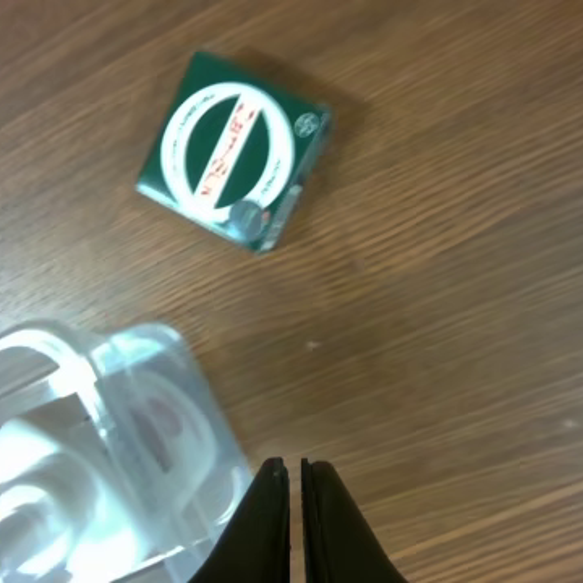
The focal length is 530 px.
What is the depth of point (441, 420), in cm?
23.9
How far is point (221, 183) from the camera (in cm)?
21.9
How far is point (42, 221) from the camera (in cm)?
26.0
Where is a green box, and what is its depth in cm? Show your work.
Location: (242, 136)
Edges: (199, 223), (266, 83)
Apparent size = √((266 − 199)² + (223 − 83)²) = 155 px
Actual size ≈ 6.3 cm
Depth = focal length × actual size ÷ apparent size = 530 × 6.3 ÷ 155 = 21.5 cm
